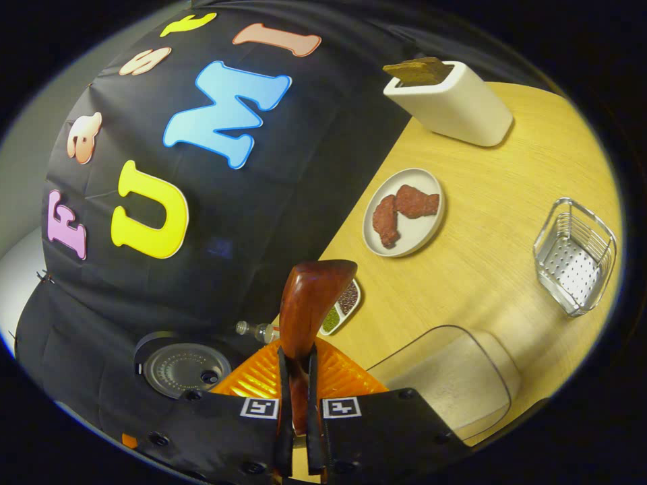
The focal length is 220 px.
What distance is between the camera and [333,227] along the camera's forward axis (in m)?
0.703

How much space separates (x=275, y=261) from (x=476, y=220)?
0.606m

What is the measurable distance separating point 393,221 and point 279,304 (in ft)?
1.919

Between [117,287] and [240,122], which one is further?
[117,287]

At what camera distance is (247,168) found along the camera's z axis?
21.95 inches

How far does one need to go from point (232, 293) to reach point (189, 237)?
0.284 meters

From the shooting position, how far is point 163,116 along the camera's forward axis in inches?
16.12

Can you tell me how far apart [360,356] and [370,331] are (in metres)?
0.062

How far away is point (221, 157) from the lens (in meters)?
0.526

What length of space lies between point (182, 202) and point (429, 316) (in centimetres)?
70.0

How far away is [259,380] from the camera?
0.080 meters

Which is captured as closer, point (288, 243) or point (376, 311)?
point (376, 311)

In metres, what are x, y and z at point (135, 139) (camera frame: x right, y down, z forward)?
(-0.589, -0.392, 0.413)

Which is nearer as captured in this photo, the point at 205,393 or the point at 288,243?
the point at 205,393

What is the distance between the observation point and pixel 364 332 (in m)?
0.403

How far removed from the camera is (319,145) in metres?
0.566

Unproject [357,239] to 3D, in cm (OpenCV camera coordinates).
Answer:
(9.0, -0.9, 56.3)

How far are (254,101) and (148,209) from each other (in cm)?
51.0

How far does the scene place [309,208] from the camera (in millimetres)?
655

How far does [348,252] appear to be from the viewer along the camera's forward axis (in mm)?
578

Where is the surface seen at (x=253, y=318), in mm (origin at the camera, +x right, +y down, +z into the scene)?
(-283, 359, 807)

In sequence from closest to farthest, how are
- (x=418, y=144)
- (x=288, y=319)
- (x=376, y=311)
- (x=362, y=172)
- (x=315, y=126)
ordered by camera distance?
(x=288, y=319)
(x=376, y=311)
(x=418, y=144)
(x=315, y=126)
(x=362, y=172)

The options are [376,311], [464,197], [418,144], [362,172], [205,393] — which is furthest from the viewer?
[362,172]
